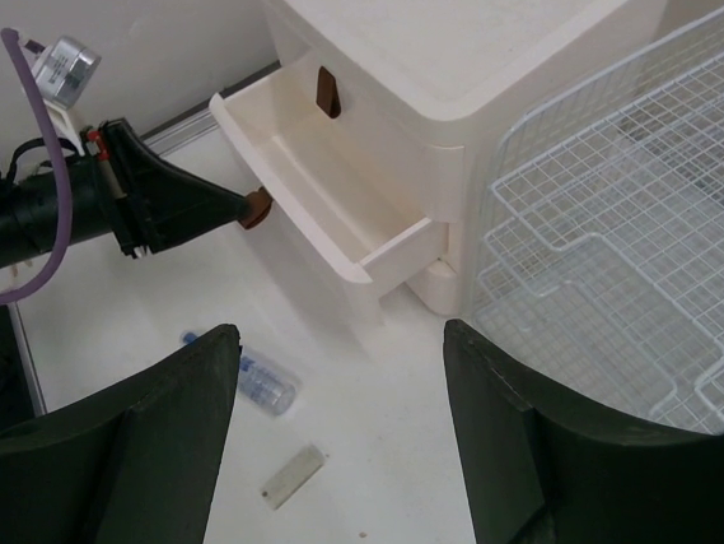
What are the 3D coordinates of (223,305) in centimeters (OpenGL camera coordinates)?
(-14.9, -3.5, -53.9)

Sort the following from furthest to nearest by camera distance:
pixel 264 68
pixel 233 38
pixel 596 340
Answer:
1. pixel 264 68
2. pixel 233 38
3. pixel 596 340

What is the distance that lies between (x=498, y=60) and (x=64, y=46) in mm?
277

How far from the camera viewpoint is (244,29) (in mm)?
753

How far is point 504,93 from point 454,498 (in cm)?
31.4

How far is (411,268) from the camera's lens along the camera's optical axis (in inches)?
15.97

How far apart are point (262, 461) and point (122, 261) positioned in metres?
0.30

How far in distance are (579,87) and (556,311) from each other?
24.6 cm

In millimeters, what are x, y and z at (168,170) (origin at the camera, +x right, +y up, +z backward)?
(-143, 75, -368)

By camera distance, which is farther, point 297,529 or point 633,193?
point 633,193

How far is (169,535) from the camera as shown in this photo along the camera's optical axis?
9.4 centimetres

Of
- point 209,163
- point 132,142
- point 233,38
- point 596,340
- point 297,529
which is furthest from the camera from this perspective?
point 233,38

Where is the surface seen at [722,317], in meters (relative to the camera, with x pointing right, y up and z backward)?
(0.325, -0.041, -0.452)

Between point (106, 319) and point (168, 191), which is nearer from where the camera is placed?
point (168, 191)

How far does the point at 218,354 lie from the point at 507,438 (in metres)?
0.07

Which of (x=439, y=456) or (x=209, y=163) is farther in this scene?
(x=209, y=163)

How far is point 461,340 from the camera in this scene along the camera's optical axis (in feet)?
0.41

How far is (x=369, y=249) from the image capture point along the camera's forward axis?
1.485 ft

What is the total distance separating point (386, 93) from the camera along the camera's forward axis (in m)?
0.31

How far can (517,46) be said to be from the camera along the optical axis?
321 millimetres

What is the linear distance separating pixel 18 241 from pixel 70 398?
9.35 inches

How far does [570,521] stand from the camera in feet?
0.20

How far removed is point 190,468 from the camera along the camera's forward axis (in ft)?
0.34
